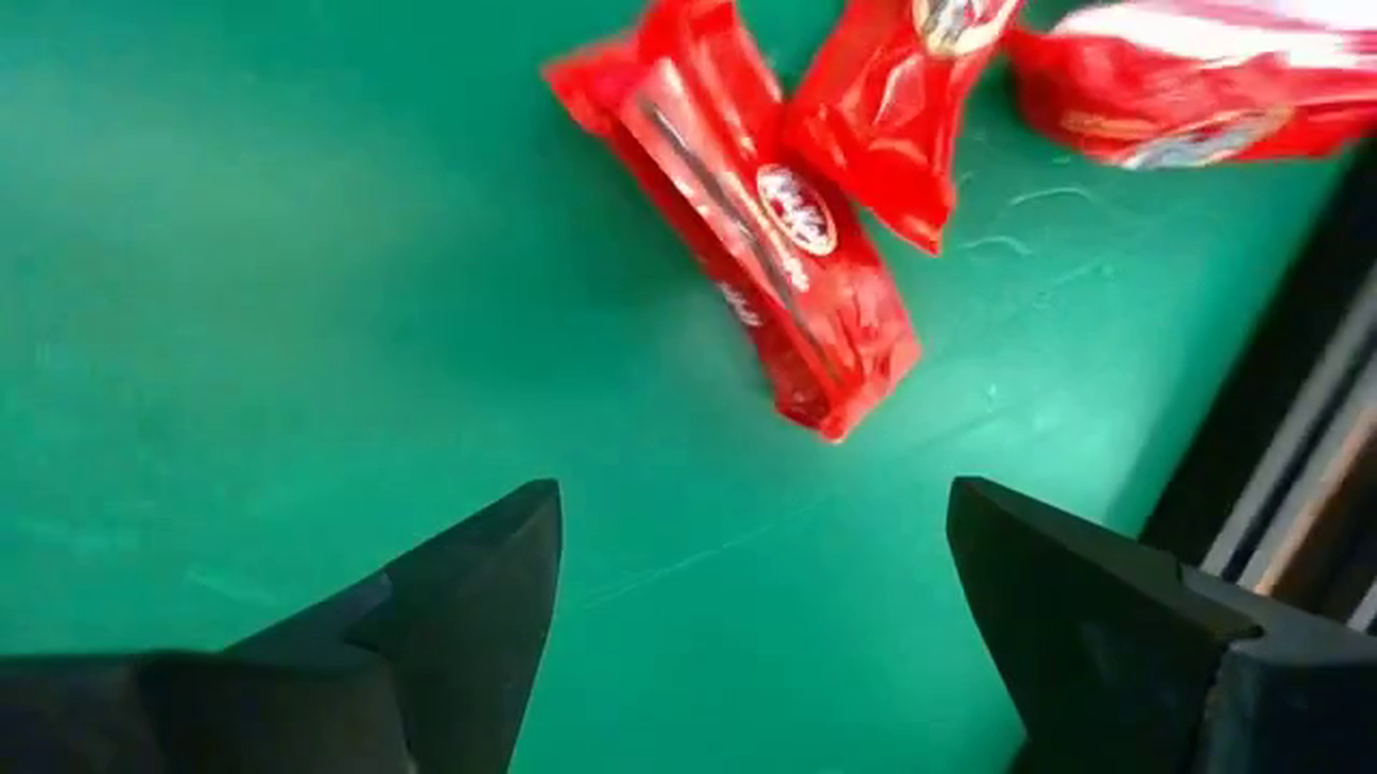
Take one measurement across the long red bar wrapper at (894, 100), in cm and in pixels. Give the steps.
Physical span ≈ 2.9 cm
Edges: (808, 73), (958, 121)
Span in the image = √((958 - 808)² + (121 - 73)²) = 157 px
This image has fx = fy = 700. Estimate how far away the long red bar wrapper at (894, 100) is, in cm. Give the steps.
Distance from the camera = focal length × physical span / span in the image = 700 × 2.9 / 157 = 12.9 cm
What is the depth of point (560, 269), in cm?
14.7
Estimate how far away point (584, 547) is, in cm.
16.7
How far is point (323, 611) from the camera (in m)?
0.065
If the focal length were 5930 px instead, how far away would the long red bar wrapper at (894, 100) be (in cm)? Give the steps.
Distance from the camera = focal length × physical span / span in the image = 5930 × 2.9 / 157 = 109.5 cm
